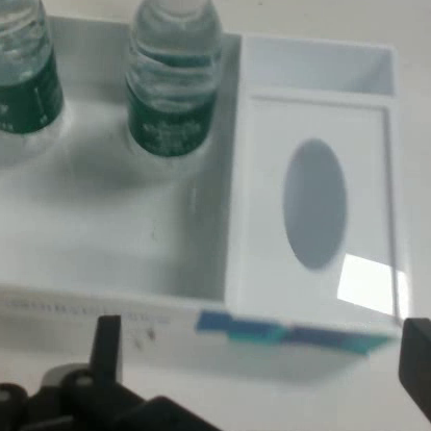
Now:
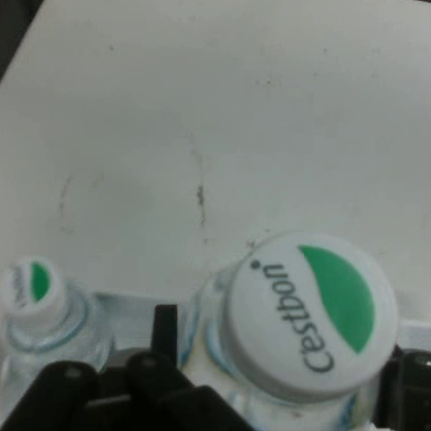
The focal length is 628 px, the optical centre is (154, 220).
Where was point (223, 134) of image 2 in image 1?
out of view
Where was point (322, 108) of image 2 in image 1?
out of view
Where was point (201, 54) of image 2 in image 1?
out of view
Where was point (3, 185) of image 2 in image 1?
out of view
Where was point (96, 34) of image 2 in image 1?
out of view
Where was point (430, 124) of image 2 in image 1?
out of view
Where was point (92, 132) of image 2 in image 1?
out of view
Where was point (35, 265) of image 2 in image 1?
out of view
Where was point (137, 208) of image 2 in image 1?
out of view
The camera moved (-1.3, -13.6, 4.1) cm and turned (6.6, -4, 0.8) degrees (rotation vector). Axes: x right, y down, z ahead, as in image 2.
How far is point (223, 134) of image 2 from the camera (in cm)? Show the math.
Match in image 1: out of view, so can't triangulate
Depth by eye ≈ 55.3 cm
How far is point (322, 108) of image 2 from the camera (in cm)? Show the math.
Match in image 1: out of view, so can't triangulate
Depth by eye ≈ 56.1 cm
